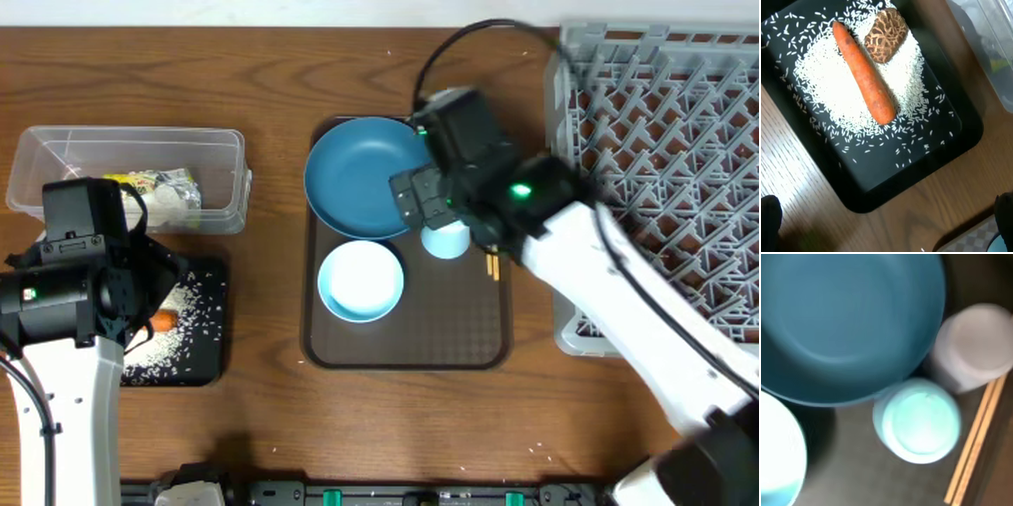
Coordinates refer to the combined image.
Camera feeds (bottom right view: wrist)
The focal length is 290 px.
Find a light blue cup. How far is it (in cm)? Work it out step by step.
Position in the image: (917, 420)
Endpoints: (890, 393), (949, 452)
Apparent span = √((949 - 890)² + (452 - 393)²) = 83 px
True span ≈ 6.0 cm
Depth = focal length × true span / apparent span = 290 × 6.0 / 83 = 21.0 cm
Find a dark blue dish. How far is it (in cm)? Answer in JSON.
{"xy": [827, 299], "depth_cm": 30.1}
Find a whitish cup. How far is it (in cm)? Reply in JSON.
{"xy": [979, 346], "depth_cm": 21.9}
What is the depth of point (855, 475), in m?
0.28
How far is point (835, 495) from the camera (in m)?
0.28
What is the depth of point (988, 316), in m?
0.22
